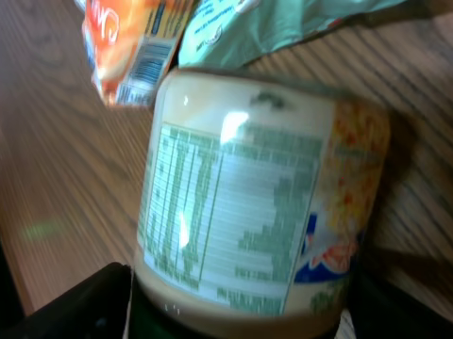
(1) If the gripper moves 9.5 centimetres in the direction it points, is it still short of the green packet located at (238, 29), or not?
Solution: no
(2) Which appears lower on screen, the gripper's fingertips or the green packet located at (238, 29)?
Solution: the gripper's fingertips
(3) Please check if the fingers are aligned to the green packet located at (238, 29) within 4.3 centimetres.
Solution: no
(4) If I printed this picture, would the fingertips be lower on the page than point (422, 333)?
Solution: no
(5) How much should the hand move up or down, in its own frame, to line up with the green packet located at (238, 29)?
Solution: up by 7.1 centimetres
